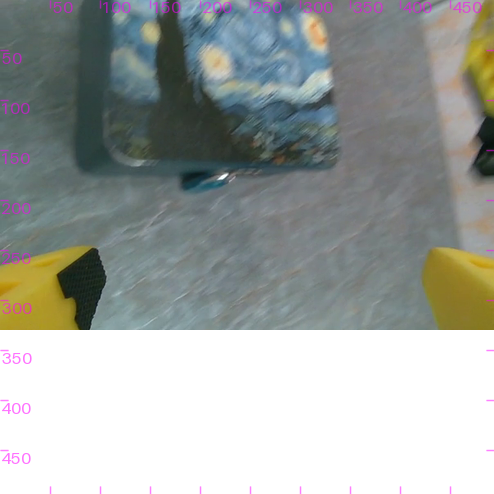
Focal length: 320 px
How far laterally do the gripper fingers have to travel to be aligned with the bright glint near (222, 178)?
0.027 m left.
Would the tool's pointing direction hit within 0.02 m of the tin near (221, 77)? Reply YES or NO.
NO.
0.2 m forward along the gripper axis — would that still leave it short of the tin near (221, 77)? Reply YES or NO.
NO.
